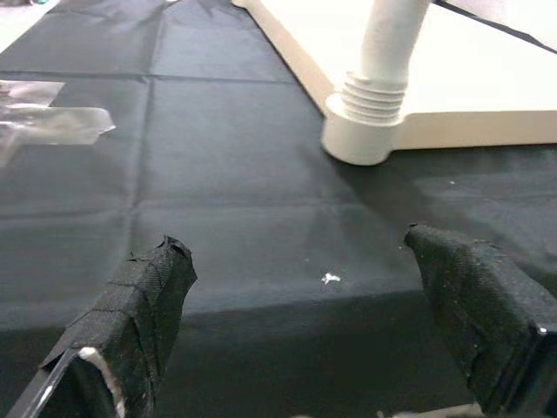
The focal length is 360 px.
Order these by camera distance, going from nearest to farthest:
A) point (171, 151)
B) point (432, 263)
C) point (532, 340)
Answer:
point (532, 340) < point (432, 263) < point (171, 151)

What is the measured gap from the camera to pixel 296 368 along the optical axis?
185 millimetres

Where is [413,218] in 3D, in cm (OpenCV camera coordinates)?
(9.1, 0.5, 24.1)

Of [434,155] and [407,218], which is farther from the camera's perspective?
[434,155]

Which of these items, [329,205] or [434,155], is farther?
[434,155]

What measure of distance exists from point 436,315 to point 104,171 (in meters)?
0.222

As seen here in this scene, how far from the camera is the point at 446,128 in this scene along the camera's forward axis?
30.5cm

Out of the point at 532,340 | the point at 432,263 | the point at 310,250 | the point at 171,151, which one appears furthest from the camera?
the point at 171,151

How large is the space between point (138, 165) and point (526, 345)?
23.9cm

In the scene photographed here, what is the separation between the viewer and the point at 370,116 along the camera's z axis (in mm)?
257

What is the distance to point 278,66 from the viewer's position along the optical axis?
0.421 metres

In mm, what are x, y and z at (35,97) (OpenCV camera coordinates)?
(-211, -97, 296)

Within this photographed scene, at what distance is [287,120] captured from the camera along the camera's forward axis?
1.058 ft

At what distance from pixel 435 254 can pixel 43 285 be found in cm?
17.1

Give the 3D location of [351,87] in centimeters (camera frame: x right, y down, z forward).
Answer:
(5.0, -8.9, 25.2)

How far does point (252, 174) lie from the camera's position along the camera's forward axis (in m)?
0.254

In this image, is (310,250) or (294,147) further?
(294,147)

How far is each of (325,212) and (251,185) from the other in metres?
0.054

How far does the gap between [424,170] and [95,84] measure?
0.309 m

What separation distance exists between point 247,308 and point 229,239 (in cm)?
4.7

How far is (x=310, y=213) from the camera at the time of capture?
0.755 feet

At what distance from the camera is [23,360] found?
14.9 cm

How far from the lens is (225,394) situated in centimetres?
17.9
